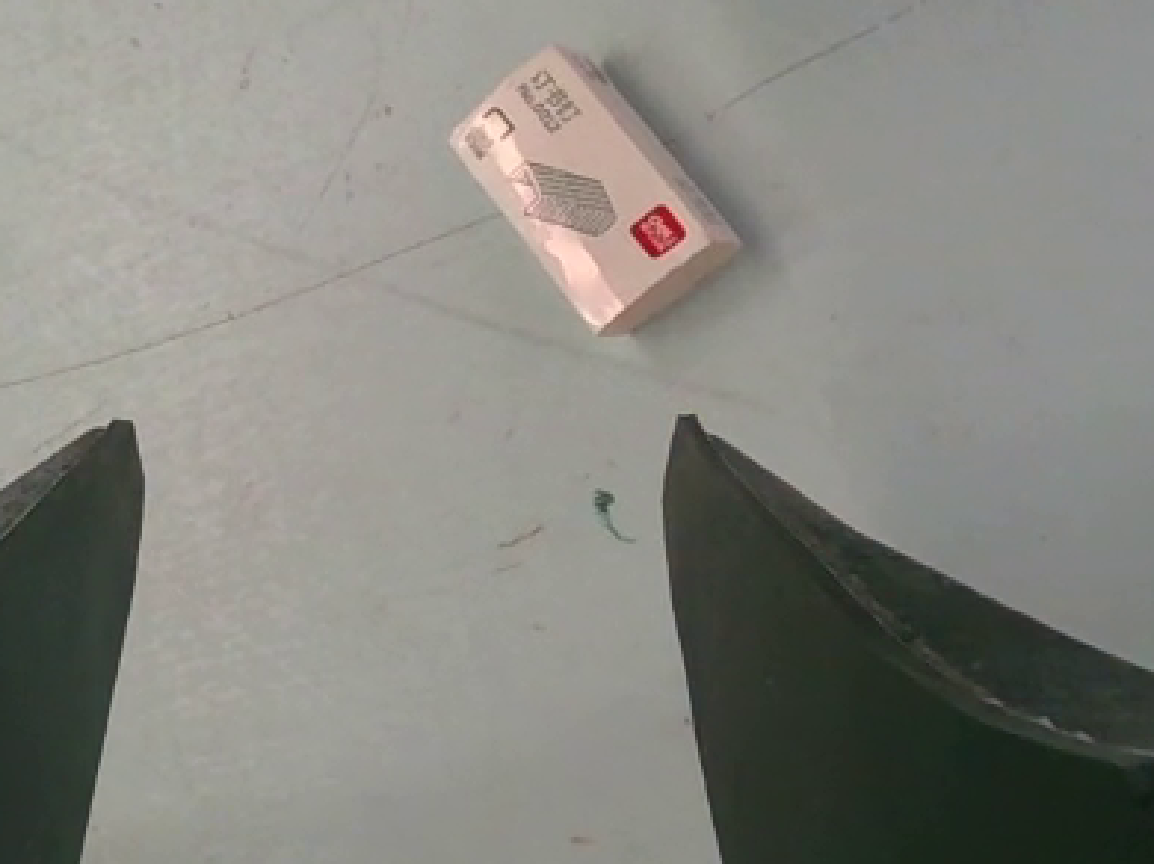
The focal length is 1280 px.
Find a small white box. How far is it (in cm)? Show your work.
Pixel: (622, 226)
Edge pixels: (503, 87), (676, 296)
Apparent size = sqrt((676 - 503)^2 + (296 - 87)^2) = 271 px
Actual size: about 5.6 cm
Depth = focal length * actual size / apparent size = 1280 * 5.6 / 271 = 26.5 cm
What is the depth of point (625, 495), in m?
0.26
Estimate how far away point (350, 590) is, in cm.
27.1
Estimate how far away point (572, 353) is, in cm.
26.6
